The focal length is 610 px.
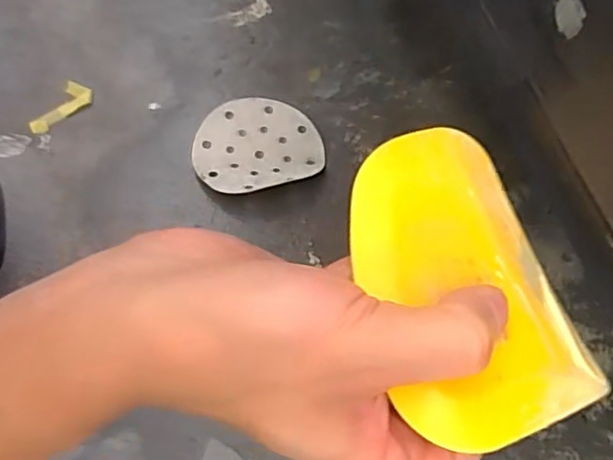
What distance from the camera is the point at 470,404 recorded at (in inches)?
7.10

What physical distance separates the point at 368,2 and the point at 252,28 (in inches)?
6.23

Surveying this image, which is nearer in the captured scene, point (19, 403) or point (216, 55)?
point (19, 403)

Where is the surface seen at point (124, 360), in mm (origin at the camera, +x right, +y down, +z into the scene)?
(-49, 35, 164)

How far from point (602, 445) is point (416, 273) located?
51.9cm

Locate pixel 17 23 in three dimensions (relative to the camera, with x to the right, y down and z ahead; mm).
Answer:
(-338, -240, 699)

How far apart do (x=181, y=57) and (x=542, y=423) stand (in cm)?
62.2

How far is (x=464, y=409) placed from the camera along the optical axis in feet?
0.589

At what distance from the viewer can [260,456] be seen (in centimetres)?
56.2

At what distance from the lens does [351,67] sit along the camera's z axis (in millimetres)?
740

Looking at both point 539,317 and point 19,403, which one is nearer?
point 19,403

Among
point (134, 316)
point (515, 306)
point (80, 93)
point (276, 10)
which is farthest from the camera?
point (276, 10)

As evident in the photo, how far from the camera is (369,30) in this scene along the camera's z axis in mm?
763

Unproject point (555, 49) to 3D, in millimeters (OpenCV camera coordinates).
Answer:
(78, -57, 194)

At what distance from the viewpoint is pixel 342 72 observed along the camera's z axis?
2.424 feet

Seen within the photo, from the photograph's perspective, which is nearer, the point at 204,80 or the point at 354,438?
the point at 354,438

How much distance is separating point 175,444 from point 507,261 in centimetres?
44.1

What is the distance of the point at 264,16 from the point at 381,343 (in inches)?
26.31

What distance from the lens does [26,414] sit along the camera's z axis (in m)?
0.174

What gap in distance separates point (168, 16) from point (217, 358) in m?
0.658

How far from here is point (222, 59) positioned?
724 millimetres

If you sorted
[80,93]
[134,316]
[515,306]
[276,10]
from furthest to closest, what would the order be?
1. [276,10]
2. [80,93]
3. [515,306]
4. [134,316]

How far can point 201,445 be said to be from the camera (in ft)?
1.839
